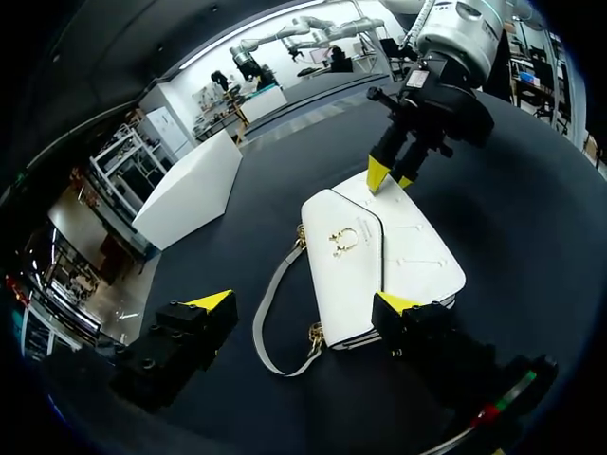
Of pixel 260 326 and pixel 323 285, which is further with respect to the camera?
pixel 260 326

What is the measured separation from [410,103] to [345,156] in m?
0.281

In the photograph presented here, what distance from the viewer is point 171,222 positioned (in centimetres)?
48.3

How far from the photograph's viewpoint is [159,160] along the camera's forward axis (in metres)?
3.013

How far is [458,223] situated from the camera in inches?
8.46

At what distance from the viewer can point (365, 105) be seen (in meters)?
0.634

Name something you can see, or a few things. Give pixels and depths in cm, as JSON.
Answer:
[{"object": "pale strap", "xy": [257, 333], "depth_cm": 23.9}, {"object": "gold clasp", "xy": [343, 241], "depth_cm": 21.3}]

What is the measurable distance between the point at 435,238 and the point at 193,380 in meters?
0.388

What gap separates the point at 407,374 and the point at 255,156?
741mm

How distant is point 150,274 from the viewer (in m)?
2.237

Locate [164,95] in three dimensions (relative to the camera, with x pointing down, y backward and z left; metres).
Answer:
(-3.048, -3.081, 3.233)

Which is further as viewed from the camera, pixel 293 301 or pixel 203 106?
pixel 203 106

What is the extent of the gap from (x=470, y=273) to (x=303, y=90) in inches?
75.27

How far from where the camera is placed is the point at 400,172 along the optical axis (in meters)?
0.224

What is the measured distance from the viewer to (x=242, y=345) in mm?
235

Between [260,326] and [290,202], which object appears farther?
[290,202]

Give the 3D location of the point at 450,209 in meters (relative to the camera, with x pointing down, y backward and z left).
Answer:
(-0.023, -0.233, -0.214)

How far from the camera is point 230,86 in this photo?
3782 millimetres
